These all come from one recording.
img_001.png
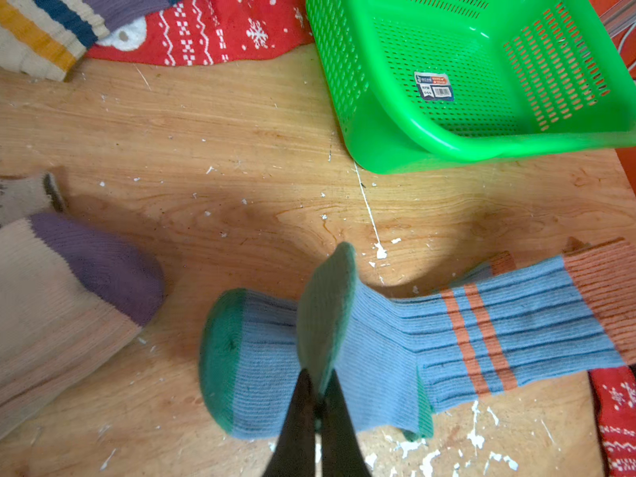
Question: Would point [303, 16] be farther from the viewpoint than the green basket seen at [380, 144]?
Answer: Yes.

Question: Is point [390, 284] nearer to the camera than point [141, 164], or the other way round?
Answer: The nearer one is point [141, 164].

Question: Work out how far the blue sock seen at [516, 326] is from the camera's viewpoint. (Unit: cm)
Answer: Its depth is about 20.6cm.

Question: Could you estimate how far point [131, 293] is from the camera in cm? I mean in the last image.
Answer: Estimated at 14.4cm.

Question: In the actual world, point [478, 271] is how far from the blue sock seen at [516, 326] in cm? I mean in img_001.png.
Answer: My estimate is 6.1cm.

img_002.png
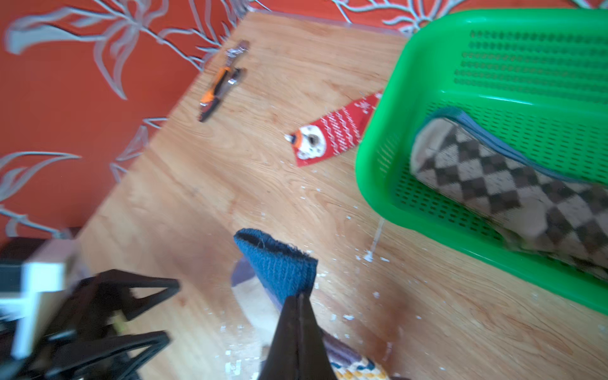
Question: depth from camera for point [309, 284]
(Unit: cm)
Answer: The camera is 9.7cm from point [309, 284].

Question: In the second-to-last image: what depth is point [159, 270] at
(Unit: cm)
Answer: Somewhere near 14.8cm.

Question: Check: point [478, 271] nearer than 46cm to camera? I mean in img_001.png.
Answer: Yes.

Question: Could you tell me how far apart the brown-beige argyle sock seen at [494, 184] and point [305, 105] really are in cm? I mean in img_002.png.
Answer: Roughly 31.4cm.

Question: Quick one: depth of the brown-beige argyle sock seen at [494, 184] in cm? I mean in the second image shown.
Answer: That's 24.9cm.

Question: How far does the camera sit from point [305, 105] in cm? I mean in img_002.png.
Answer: About 42.3cm.

